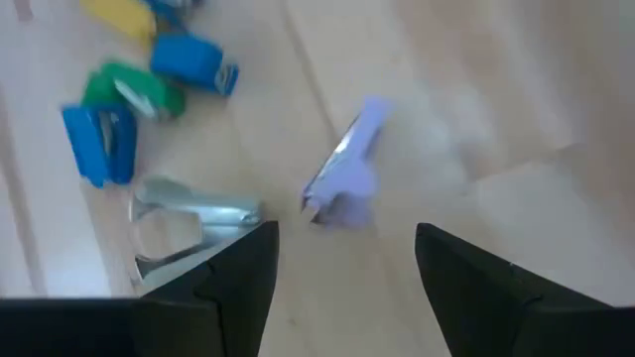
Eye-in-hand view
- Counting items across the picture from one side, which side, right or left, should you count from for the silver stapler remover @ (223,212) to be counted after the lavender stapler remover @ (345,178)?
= right
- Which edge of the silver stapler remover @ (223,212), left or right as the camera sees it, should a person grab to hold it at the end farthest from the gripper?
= left
